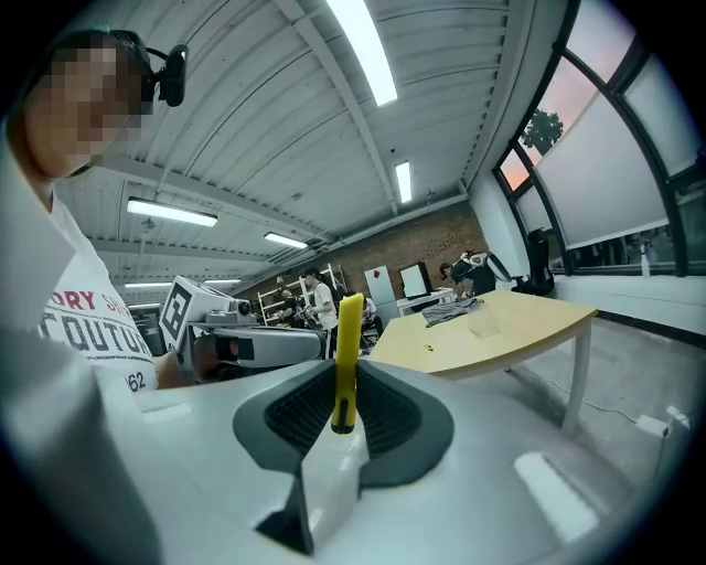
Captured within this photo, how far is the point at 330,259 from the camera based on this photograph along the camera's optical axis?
498.9cm

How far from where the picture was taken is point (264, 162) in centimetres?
167.4

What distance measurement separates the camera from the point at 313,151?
177.0 cm

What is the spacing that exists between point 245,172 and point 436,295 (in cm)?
299.9

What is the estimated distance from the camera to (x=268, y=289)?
17.637 ft

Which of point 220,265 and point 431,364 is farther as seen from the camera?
point 220,265

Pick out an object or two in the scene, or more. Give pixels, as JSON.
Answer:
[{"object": "yellow knife", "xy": [348, 331]}]

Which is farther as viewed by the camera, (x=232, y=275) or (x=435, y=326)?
(x=232, y=275)

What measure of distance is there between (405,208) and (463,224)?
60.99 inches

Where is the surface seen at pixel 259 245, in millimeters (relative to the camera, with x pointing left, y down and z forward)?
(2296, -875, 3917)

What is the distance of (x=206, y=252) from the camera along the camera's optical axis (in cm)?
310.3

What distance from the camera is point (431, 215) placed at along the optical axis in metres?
3.877

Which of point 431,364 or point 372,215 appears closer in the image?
point 431,364

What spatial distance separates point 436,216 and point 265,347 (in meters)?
4.663

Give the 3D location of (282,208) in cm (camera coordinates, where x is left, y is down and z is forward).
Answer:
(120.7, -129.7, 276.3)

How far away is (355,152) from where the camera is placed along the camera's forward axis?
1965 mm

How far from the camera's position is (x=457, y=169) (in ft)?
9.059

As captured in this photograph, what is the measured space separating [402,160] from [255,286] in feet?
18.856
